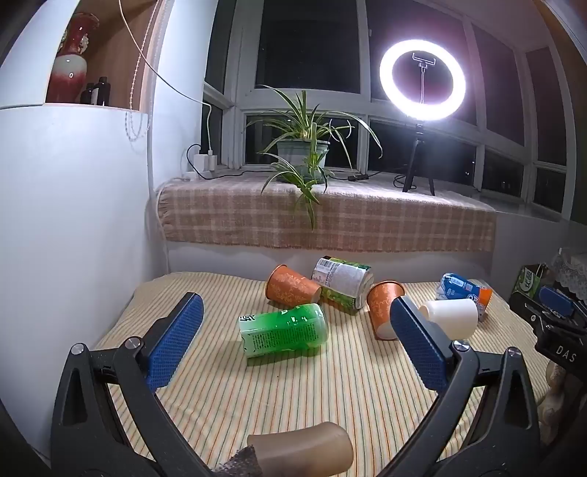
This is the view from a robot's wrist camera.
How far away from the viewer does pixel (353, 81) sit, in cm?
It's roughly 102.4 centimeters from the lens.
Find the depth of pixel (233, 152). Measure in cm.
The depth is 112.8 centimeters.
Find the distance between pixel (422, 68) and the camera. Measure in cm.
The depth is 44.1 centimeters.
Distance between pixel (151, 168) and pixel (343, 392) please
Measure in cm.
Best guess: 59.7 centimeters.
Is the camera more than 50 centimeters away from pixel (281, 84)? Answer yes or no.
yes
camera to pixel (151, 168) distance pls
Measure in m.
0.463 meters or so.
